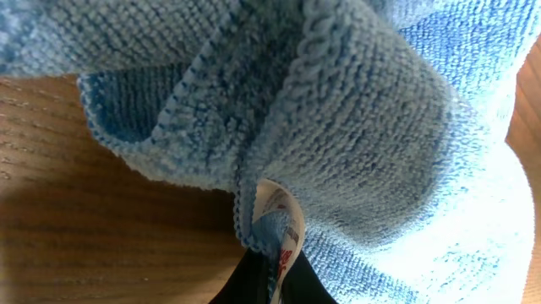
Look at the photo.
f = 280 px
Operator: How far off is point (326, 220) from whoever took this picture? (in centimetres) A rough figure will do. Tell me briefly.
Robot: The distance between the lens and point (326, 220) is 9 cm.
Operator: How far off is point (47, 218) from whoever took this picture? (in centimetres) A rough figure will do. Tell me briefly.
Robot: The distance between the lens and point (47, 218) is 7 cm.
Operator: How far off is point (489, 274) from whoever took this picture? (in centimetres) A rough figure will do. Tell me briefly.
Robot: The distance between the lens and point (489, 274) is 11 cm.
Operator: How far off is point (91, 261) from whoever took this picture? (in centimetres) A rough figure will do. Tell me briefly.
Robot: The distance between the lens and point (91, 261) is 7 cm.
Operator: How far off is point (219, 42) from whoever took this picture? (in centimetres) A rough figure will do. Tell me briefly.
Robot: The distance between the lens and point (219, 42) is 5 cm.
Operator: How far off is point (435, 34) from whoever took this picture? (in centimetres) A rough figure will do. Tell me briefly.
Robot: The distance between the lens and point (435, 34) is 12 cm.
